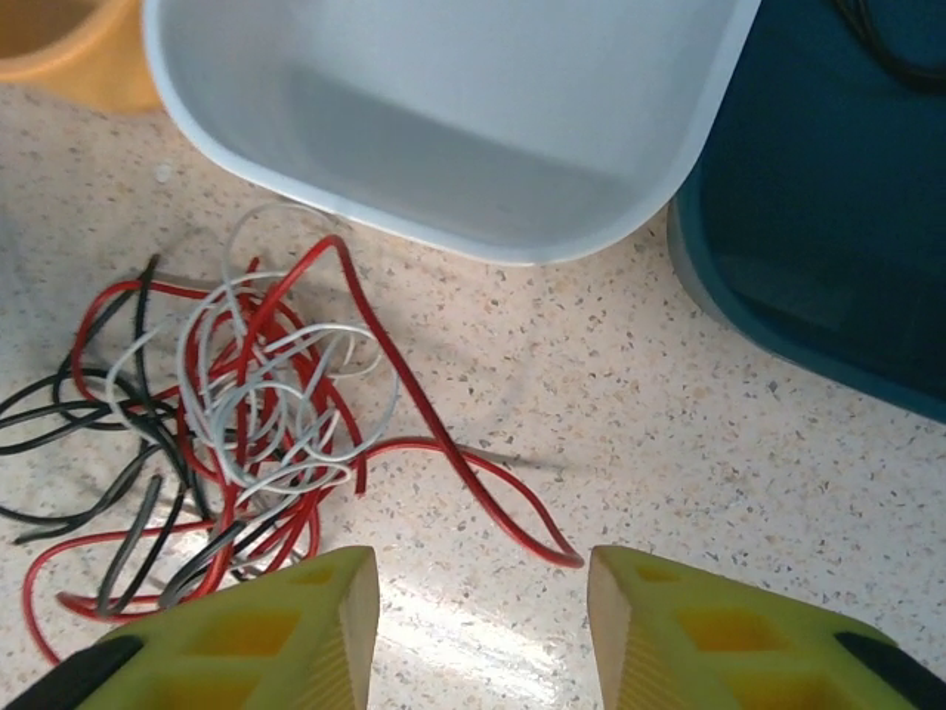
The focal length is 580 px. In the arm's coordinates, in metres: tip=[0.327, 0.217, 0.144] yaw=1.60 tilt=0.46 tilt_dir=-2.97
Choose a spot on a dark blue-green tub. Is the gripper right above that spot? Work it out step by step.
Dark blue-green tub: at (828, 193)
Where the gripper would land: (506, 450)
Offset right in the image ≈ 0.118 m
Offset up in the image ≈ 0.094 m
Image right, in the arm's axes = (cos(yaw), sin(yaw)) = (cos(1.60), sin(1.60)) = (-0.029, 1.000)
Image up, in the arm's axes = (-sin(yaw), cos(yaw)) = (-1.000, -0.029)
Move = offset right · image right + offset up · image up = 0.118 · (-0.029, 1.000) + 0.094 · (-1.000, -0.029) = (-0.097, 0.115) m
Goal = tip + move = (0.327, 0.217) + (-0.097, 0.115) = (0.230, 0.332) m
Distance to move = √((-0.097)² + 0.115²) = 0.150 m
Lined up (within 0.02 m)? 0.150 ≥ 0.02, so no
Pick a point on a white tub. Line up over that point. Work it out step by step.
White tub: at (442, 133)
Where the gripper would land: (506, 450)
Offset right in the image ≈ -0.023 m
Offset up in the image ≈ 0.120 m
Image right, in the arm's axes = (cos(yaw), sin(yaw)) = (cos(1.60), sin(1.60)) = (-0.029, 1.000)
Image up, in the arm's axes = (-sin(yaw), cos(yaw)) = (-1.000, -0.029)
Move = offset right · image right + offset up · image up = -0.023 · (-0.029, 1.000) + 0.120 · (-1.000, -0.029) = (-0.119, -0.026) m
Goal = tip + move = (0.327, 0.217) + (-0.119, -0.026) = (0.208, 0.191) m
Distance to move = √((-0.119)² + (-0.026)²) = 0.122 m
Lined up before the move (within 0.02 m)? 0.122 ≥ 0.02, so no
